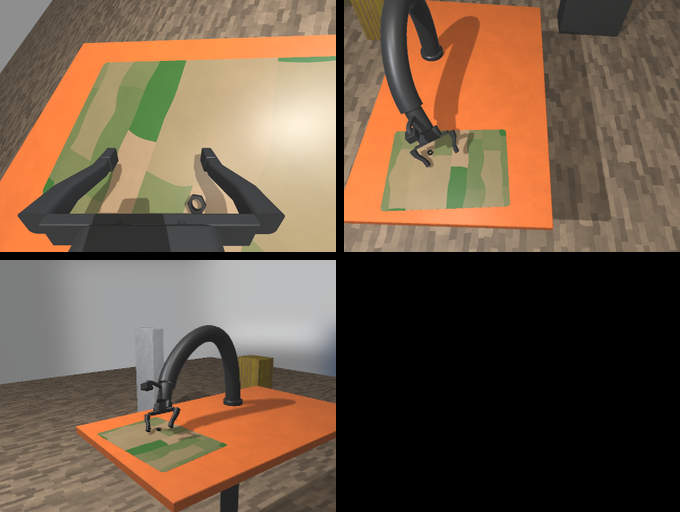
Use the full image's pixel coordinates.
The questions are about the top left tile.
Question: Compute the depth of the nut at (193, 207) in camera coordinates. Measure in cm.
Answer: About 12.7 cm from the camera.

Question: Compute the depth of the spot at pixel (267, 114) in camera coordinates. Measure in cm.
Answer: About 13.6 cm from the camera.

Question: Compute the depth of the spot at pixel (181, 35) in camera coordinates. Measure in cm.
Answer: About 115.9 cm from the camera.

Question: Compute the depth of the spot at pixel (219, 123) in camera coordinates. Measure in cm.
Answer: About 15.1 cm from the camera.

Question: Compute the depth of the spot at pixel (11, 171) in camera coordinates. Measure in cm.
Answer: About 26.6 cm from the camera.

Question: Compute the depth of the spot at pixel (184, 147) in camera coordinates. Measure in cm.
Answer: About 15.5 cm from the camera.

